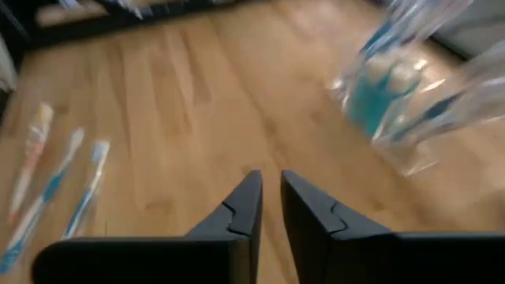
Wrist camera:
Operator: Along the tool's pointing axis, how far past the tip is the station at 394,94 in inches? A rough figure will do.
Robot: 7
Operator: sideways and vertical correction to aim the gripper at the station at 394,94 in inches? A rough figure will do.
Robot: 6 right, 0 up
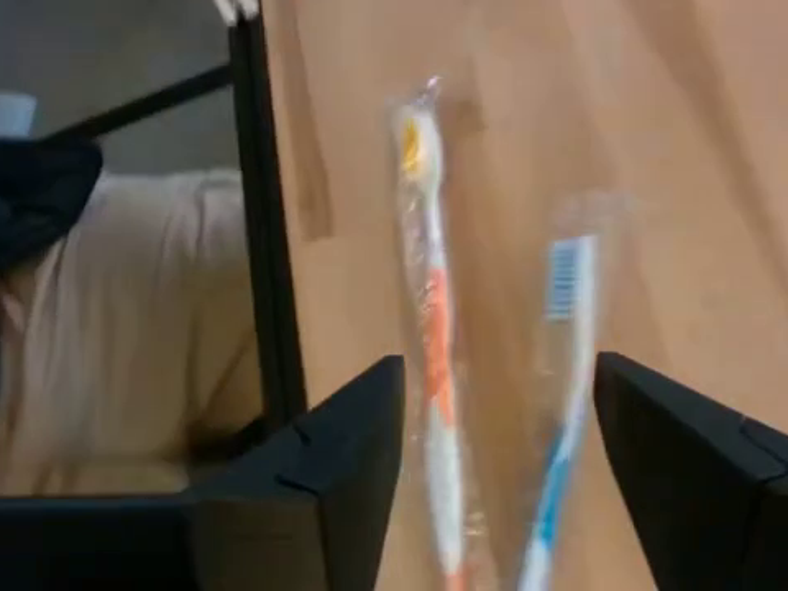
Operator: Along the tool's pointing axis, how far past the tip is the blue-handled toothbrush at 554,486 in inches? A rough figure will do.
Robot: 2
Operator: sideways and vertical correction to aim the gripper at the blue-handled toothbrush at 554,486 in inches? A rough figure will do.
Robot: 1 right, 3 down
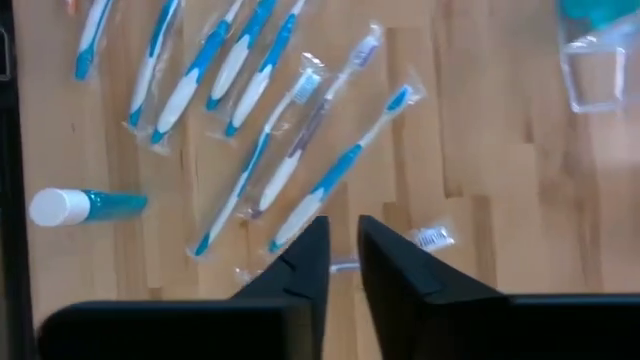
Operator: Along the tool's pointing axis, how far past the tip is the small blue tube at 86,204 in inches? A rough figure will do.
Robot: 4
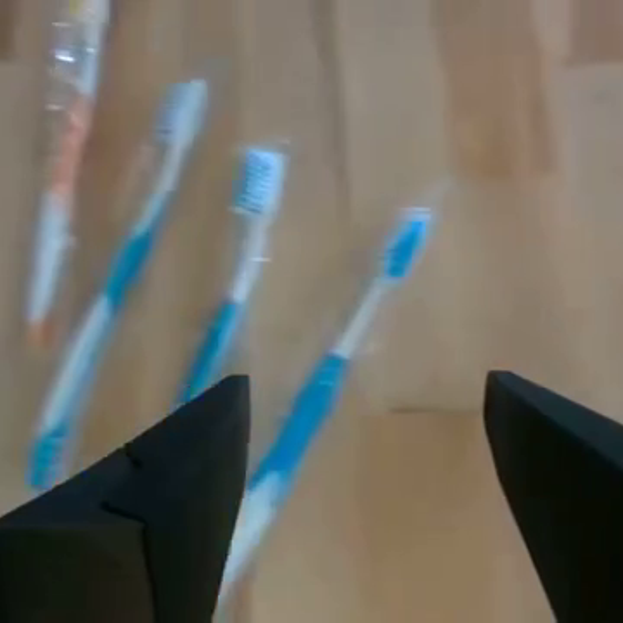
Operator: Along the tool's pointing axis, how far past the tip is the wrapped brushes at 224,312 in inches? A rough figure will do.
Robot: 5
